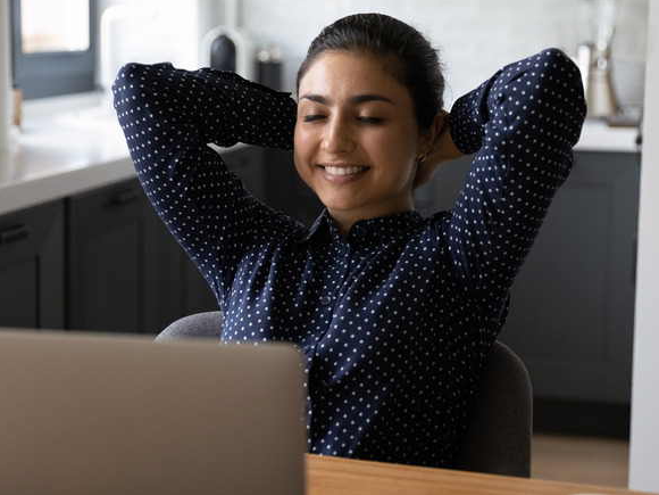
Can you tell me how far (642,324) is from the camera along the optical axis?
6.68 ft

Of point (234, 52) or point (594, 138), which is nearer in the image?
point (594, 138)

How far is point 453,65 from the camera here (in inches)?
150

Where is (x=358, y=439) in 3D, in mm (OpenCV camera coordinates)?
(34, 222, 1242)

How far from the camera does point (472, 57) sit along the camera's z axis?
3.77m

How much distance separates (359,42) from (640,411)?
1.06 meters

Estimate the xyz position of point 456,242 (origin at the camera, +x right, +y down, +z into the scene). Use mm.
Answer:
(153, -6, 1300)

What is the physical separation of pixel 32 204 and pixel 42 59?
1384 mm

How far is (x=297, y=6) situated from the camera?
3.92 m

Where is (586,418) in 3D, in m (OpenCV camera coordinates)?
(0.79, 0.52, 3.30)

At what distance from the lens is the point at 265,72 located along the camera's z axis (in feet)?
12.6

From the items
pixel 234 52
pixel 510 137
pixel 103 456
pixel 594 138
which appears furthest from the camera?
pixel 234 52

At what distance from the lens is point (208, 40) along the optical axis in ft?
12.4

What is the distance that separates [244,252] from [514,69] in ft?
1.38

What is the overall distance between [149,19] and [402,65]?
8.56ft

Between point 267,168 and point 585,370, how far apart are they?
3.94ft

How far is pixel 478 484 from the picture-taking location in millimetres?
955

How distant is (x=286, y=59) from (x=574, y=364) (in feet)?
5.10

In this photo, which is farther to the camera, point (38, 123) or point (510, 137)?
point (38, 123)

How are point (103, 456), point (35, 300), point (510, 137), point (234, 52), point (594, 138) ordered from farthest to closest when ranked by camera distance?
point (234, 52) → point (594, 138) → point (35, 300) → point (510, 137) → point (103, 456)

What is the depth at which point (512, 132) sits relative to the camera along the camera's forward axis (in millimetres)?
1238

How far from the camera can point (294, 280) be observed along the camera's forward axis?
4.48ft

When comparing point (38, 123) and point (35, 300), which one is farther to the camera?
point (38, 123)
